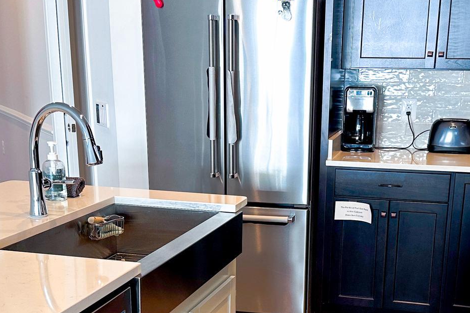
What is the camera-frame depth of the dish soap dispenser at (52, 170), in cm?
267.9
